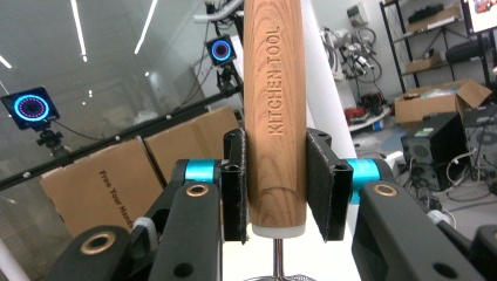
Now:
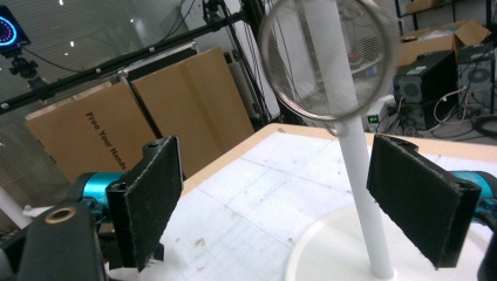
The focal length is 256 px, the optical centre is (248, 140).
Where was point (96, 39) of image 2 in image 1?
[115, 96]
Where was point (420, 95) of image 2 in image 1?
[430, 156]
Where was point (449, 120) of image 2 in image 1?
[464, 181]
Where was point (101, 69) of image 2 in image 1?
[120, 137]
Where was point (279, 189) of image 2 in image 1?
out of view
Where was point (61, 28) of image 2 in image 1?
[84, 88]
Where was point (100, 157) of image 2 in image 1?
[108, 215]
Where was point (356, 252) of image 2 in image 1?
out of view
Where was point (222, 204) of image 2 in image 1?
out of view
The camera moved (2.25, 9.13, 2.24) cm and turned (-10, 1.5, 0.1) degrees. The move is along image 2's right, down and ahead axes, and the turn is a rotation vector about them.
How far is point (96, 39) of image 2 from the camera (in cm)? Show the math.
In image 1: (115, 96)
Lens distortion: small
With the camera's turn undone = (115, 96) rotated by (10, -1.5, -0.1) degrees = (100, 47)
Parallax in y = 47 - 39 = 8 px, too small to triangulate
Depth: about 256.1 cm
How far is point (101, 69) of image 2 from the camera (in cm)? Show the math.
In image 1: (120, 137)
Lens distortion: small
With the camera's turn undone = (120, 137) rotated by (10, -1.5, -0.1) degrees = (109, 92)
Parallax in y = 92 - 69 = 23 px
Pixels from centre = 92 - 140 = -48 px
Depth = (focal length * move down - pixels from centre * move ahead) / parallax = (256 * 9.13 - (-48) * 2.24) / 23 = (2337.28 - (-107.52)) / 23 = 2444.8 / 23 = 106.3 cm
